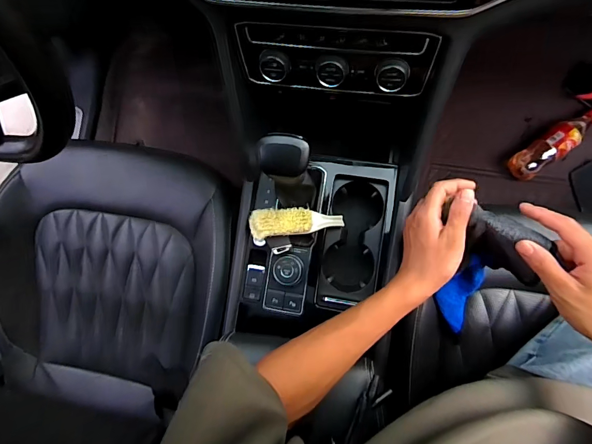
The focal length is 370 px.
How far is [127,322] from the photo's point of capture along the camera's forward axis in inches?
28.56

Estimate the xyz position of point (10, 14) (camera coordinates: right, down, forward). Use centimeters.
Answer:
(-22.3, -16.2, 29.0)

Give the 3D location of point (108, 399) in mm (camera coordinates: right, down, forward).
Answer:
(-365, 346, 724)

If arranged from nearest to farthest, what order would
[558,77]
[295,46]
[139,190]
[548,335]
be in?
[295,46]
[548,335]
[139,190]
[558,77]

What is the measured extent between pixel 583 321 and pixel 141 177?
2.152 feet

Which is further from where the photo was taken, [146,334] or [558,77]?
[558,77]

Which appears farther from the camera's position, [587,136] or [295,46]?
[587,136]

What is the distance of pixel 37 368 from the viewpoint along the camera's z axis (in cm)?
74.2

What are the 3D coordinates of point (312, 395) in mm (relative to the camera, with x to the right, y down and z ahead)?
(19, 194, 415)

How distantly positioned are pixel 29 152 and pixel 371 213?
51.6 cm

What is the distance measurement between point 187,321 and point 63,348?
0.27m

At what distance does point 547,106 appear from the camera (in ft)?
2.95

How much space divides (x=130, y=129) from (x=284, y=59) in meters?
0.81

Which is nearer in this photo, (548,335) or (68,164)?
(548,335)

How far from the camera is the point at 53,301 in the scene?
742mm

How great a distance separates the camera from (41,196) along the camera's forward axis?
2.356ft

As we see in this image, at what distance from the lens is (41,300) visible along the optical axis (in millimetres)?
748

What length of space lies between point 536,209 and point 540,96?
0.66 meters

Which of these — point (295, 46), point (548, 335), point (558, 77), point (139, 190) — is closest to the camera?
point (295, 46)

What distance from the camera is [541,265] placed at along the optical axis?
1.242ft

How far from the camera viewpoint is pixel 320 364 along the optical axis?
40.7 cm

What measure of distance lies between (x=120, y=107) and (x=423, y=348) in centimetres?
102.3

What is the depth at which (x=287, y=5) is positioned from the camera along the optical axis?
1.282 feet
